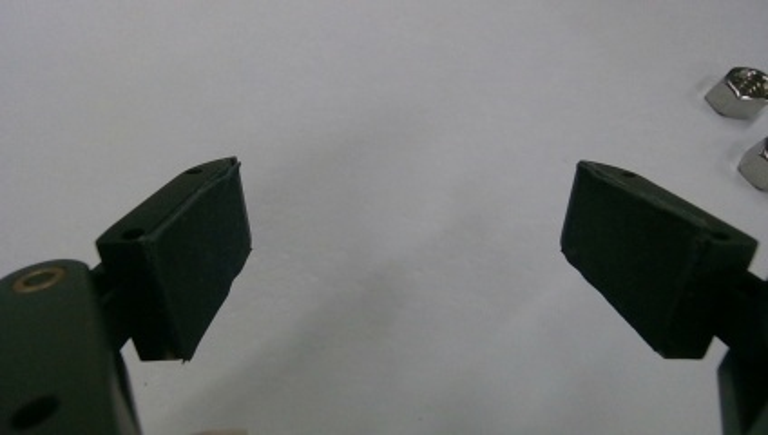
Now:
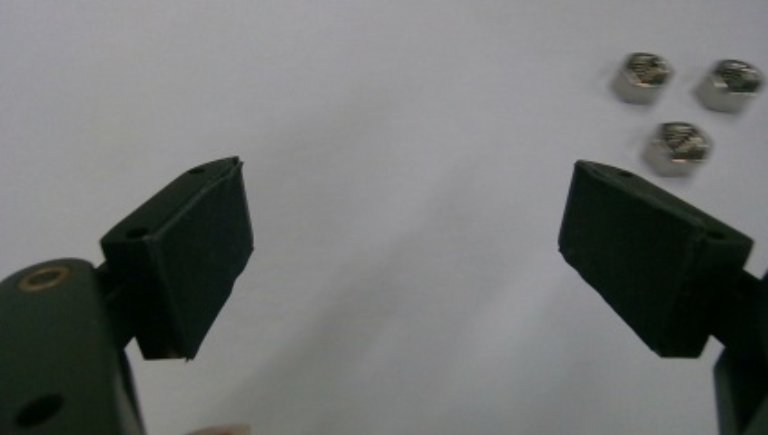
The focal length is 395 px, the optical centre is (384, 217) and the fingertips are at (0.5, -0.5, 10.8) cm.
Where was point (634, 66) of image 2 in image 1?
[739, 79]
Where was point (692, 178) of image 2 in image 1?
out of view
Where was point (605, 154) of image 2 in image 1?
[691, 167]
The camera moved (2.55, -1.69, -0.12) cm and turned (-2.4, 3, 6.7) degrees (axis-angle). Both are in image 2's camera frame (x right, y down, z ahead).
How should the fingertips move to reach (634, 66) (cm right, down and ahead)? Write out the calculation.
Match in image 1: (739, 79)
Lens distortion: small
Corrected for the turn = (739, 79) rotated by (2.4, -3, -6.7) degrees = (690, 28)
Disparity in x = 690 − 634 = 56 px
Pixels from centre = 690 − 384 = 306 px
Depth = (focal length × move right − pixels from centre × move ahead) ÷ disparity = (395 × 2.55 − 306 × (-0.12)) ÷ 56 = (1007.25 − (-36.72)) ÷ 56 = 1043.97 ÷ 56 = 18.6 cm
Right of the camera ≈ 12.0 cm
Down from the camera ≈ -7.2 cm
From the fingertips = (right, down, depth) − fingertips = (12.0, -7.2, 18.6) − (0.5, -0.5, 10.8) = (11.5, -6.7, 7.8) cm
Between the fingers? no
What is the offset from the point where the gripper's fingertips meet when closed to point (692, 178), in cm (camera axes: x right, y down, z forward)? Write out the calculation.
Match in image 1: out of view, so can't triangulate
Estimated depth ≈ 17.1 cm
Right of the camera ≈ 13.5 cm
Down from the camera ≈ -1.7 cm
From the fingertips = (right, down, depth) − fingertips = (13.5, -1.7, 17.1) − (0.5, -0.5, 10.8) = (13.0, -1.2, 6.3) cm
Between the fingers? no
